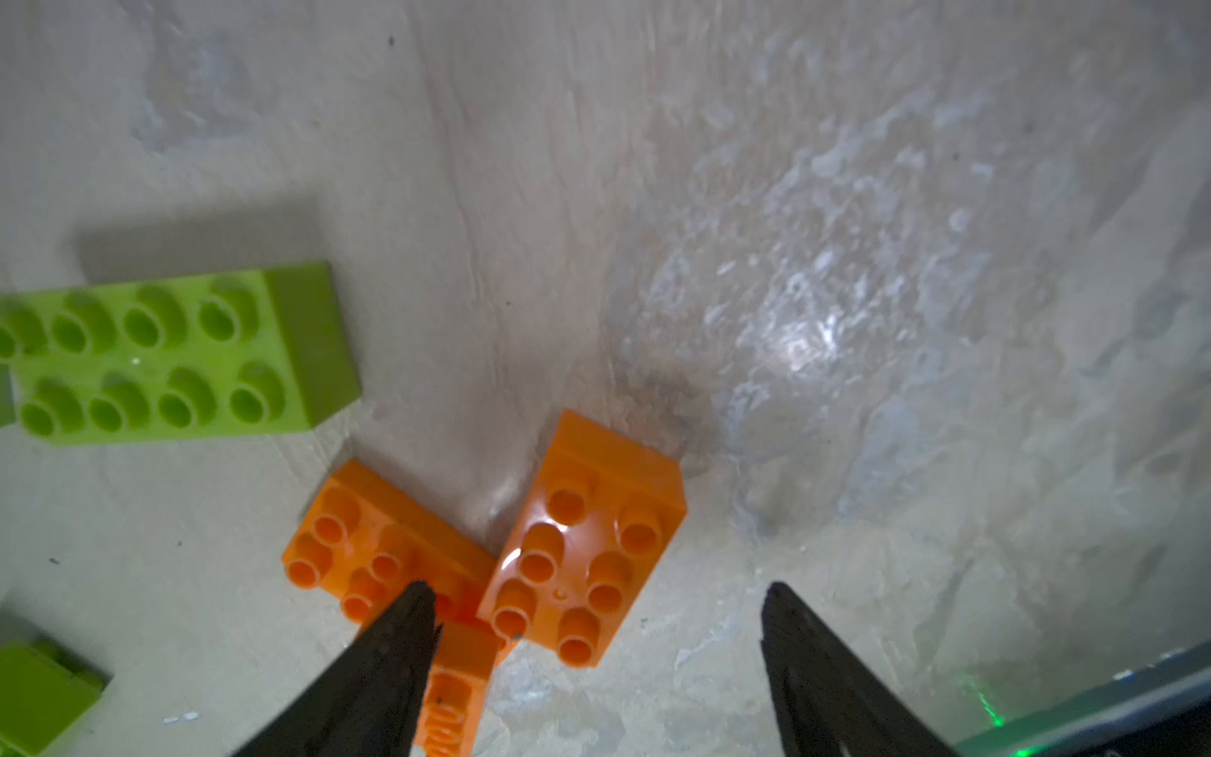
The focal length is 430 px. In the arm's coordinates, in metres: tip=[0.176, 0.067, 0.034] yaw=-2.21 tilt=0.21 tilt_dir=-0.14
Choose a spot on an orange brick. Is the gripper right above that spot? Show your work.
Orange brick: at (368, 545)
Spot straight below the gripper: (594, 612)
Gap right in the image ≈ -0.061 m
Gap up in the image ≈ 0.003 m
Image right, in the arm's axes = (cos(yaw), sin(yaw)) = (cos(-2.21), sin(-2.21)) = (-0.597, -0.803)
Image up, in the arm's axes = (-sin(yaw), cos(yaw)) = (0.803, -0.597)
Move = gap right × image right + gap up × image up = -0.061 × (-0.597, -0.803) + 0.003 × (0.803, -0.597) = (0.039, 0.047) m
Target = tip + move = (0.176, 0.067) + (0.039, 0.047) = (0.215, 0.114) m
Length of the move = √(0.039² + 0.047²) = 0.061 m
Lined up (within 0.02 m)? 0.061 ≥ 0.02, so no
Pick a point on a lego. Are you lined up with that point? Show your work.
Lego: at (191, 356)
Spot straight below the gripper: (594, 612)
Gap right in the image ≈ -0.081 m
Gap up in the image ≈ 0.054 m
Image right, in the arm's axes = (cos(yaw), sin(yaw)) = (cos(-2.21), sin(-2.21)) = (-0.597, -0.803)
Image up, in the arm's axes = (-sin(yaw), cos(yaw)) = (0.803, -0.597)
Move = gap right × image right + gap up × image up = -0.081 × (-0.597, -0.803) + 0.054 × (0.803, -0.597) = (0.092, 0.033) m
Target = tip + move = (0.176, 0.067) + (0.092, 0.033) = (0.268, 0.100) m
Length of the move = √(0.092² + 0.033²) = 0.098 m
Lined up (within 0.02 m)? 0.098 ≥ 0.02, so no
